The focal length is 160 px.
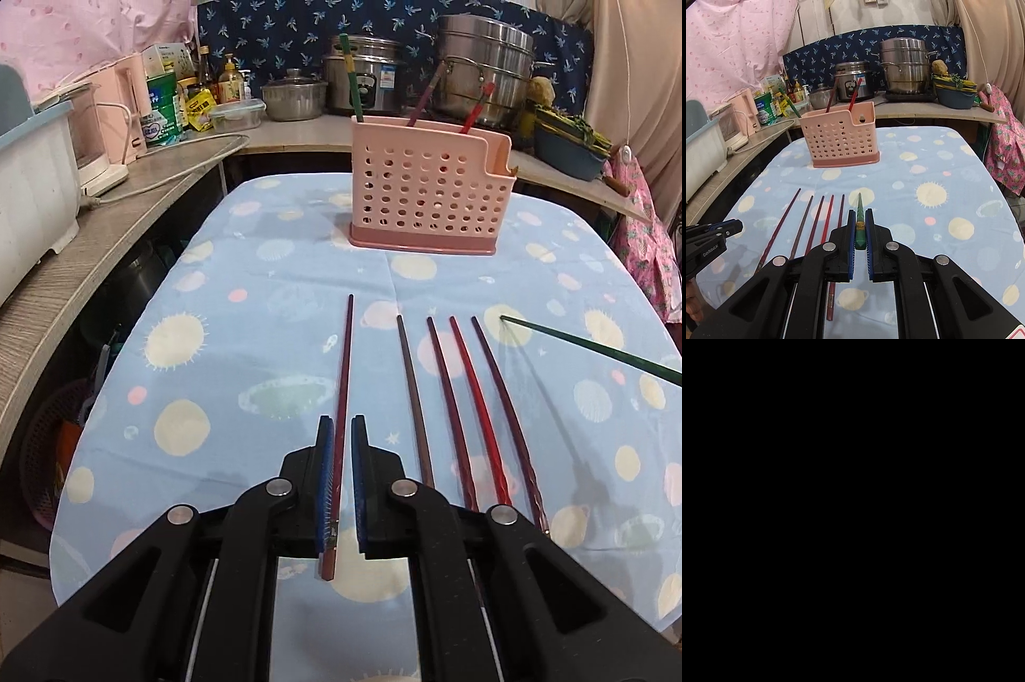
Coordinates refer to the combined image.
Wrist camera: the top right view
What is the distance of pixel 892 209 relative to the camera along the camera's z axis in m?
0.279

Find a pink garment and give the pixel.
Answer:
[1009,146]

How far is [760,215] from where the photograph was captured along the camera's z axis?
32.1 centimetres

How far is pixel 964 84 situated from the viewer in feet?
1.770

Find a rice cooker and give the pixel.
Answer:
(853, 81)

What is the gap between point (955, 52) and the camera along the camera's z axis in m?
0.720

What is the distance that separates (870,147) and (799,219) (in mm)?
235

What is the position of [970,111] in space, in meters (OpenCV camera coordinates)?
(0.567, -0.299, 0.617)

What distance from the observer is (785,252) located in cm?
23.7

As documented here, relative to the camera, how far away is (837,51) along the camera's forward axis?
3.210ft

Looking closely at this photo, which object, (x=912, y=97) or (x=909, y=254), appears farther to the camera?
(x=912, y=97)

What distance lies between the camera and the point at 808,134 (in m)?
0.396

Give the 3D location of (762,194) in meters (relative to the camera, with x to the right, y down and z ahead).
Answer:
(-0.257, 0.067, 0.387)

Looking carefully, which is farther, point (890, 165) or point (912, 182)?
point (890, 165)

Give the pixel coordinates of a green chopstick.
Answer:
(860, 221)

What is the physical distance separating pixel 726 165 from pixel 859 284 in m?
0.591

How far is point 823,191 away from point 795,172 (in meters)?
0.140

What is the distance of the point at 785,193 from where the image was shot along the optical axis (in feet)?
1.228

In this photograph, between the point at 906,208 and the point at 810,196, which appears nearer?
the point at 906,208

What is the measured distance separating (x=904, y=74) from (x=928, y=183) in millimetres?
651
